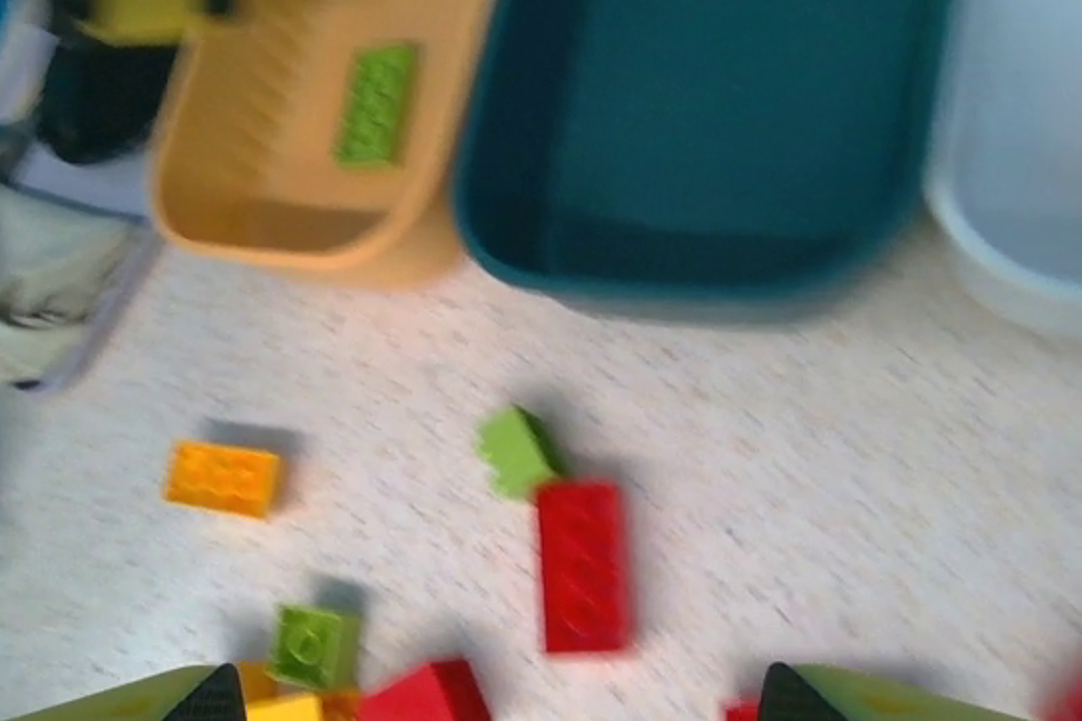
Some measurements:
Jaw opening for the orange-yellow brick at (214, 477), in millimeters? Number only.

31

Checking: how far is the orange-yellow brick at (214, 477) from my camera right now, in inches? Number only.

14.7

